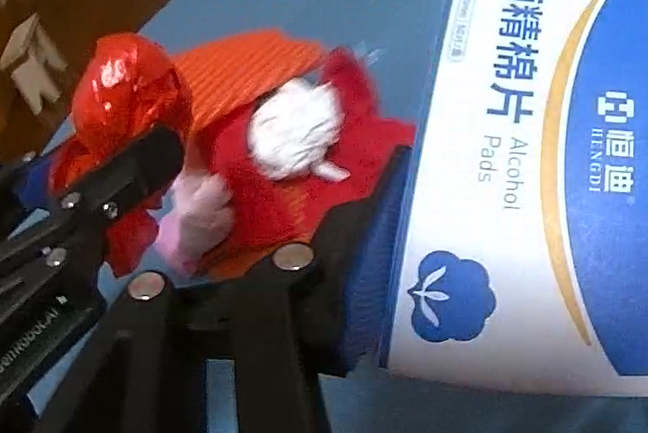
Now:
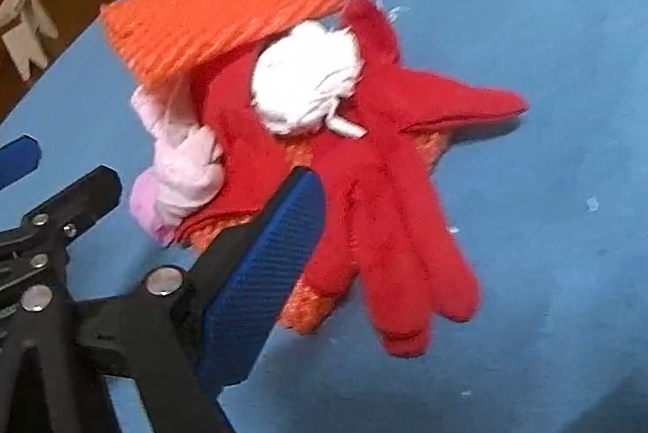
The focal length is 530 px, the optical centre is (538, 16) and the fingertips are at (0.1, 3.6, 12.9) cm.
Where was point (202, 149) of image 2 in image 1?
[214, 195]
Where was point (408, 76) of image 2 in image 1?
[383, 123]
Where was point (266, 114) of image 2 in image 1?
[263, 164]
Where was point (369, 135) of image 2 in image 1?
[352, 177]
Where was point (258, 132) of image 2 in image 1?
[258, 179]
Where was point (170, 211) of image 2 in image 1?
[191, 250]
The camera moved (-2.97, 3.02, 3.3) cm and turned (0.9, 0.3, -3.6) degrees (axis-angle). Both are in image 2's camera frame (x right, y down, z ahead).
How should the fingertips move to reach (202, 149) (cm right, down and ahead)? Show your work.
Match in image 1: (214, 195)
Lens distortion: too large to triangulate
Depth by eye ≈ 20.8 cm
Right of the camera ≈ -15.9 cm
Down from the camera ≈ 6.2 cm
From the fingertips = (right, down, depth) - fingertips = (-15.9, 6.2, 20.8) - (0.1, 3.6, 12.9) = (-16.0, 2.6, 7.9) cm
Is that point where the fingertips would close? no
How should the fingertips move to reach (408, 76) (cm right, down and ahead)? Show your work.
Match in image 1: (383, 123)
Lens distortion: too large to triangulate
Depth by eye ≈ 25.1 cm
Right of the camera ≈ -6.3 cm
Down from the camera ≈ 2.9 cm
From the fingertips = (right, down, depth) - fingertips = (-6.3, 2.9, 25.1) - (0.1, 3.6, 12.9) = (-6.4, -0.7, 12.2) cm
Is that point where the fingertips would close? no
